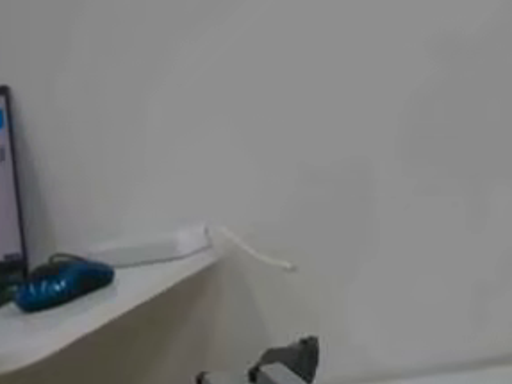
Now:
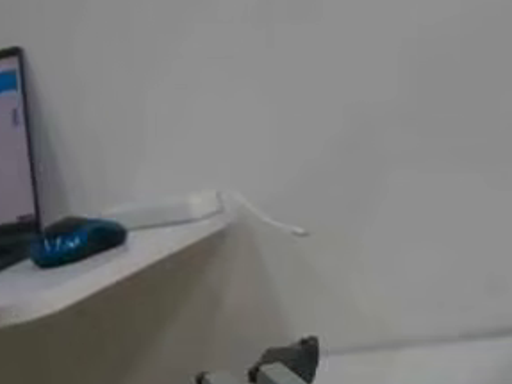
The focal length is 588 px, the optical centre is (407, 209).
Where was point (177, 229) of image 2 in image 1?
[165, 266]
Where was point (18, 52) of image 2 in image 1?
[5, 91]
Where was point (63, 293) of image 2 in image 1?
[48, 340]
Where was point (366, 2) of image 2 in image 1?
[351, 37]
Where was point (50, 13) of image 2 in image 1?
[37, 52]
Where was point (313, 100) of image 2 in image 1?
[300, 134]
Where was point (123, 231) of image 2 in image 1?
[111, 271]
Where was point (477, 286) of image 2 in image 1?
[467, 317]
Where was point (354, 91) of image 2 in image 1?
[341, 125]
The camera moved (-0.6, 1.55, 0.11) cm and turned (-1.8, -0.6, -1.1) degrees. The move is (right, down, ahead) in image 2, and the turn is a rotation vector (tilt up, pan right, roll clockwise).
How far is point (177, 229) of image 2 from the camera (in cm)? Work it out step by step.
In image 1: (165, 266)
Lens distortion: small
With the camera's turn undone = (165, 266) rotated by (1.8, 0.6, 1.1) degrees = (172, 243)
Shift in y = 243 - 229 = 14 px
Pixels from centre = 243 - 209 = 34 px
Depth = (focal length × move down - pixels from centre × move ahead) / shift = (588 × 1.55 - 34 × 0.11) / 14 = (911.4 - 3.74) / 14 = 907.66 / 14 = 64.8 cm
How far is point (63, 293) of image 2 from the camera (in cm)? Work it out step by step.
In image 1: (48, 340)
Lens distortion: small
With the camera's turn undone = (48, 340) rotated by (1.8, 0.6, 1.1) degrees = (56, 313)
Shift in y = 313 - 293 = 20 px
Pixels from centre = 313 - 209 = 104 px
Depth = (focal length × move down - pixels from centre × move ahead) / shift = (588 × 1.55 - 104 × 0.11) / 20 = (911.4 - 11.44) / 20 = 899.96 / 20 = 45.0 cm
